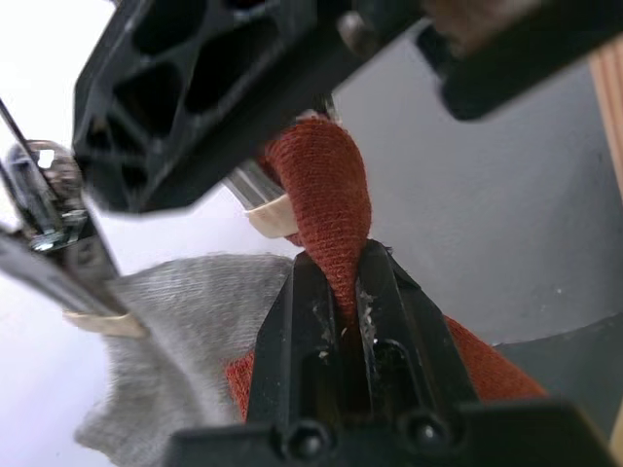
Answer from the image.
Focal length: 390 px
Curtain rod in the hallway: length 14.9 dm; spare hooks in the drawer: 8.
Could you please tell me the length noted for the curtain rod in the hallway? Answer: 14.9 dm
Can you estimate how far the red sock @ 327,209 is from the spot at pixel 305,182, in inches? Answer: It's about 0.3 inches.
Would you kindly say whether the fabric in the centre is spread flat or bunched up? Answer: It is bunched up into a narrow fold.
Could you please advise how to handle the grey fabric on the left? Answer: Grip it gently and move it slowly so that it doesn't stretch or snag.
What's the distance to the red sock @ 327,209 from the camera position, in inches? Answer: Approximately 3.2 inches.
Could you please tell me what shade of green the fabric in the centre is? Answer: It's rusty red, not green.
